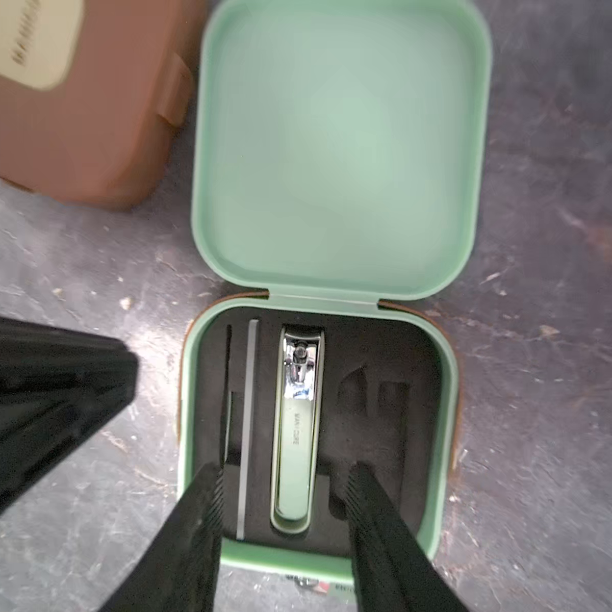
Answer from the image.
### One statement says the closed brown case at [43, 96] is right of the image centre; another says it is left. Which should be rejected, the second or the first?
the first

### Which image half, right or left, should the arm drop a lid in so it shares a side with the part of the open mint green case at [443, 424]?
right

